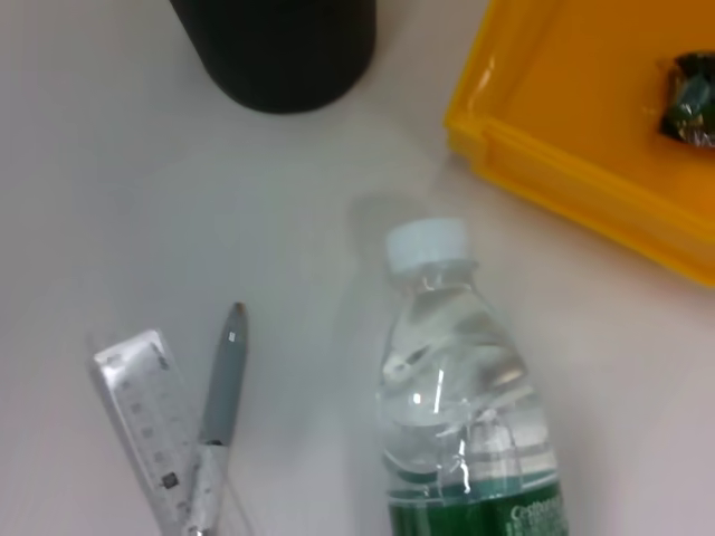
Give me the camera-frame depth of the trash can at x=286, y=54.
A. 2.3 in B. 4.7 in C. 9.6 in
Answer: C
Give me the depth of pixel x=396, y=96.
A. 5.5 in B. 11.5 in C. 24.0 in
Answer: B
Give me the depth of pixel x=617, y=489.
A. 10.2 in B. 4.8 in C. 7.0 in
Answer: A
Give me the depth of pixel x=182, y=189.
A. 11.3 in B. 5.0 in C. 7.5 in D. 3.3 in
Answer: A
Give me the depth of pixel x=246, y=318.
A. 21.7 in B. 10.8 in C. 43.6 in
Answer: B
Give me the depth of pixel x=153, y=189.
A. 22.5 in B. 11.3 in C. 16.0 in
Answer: B
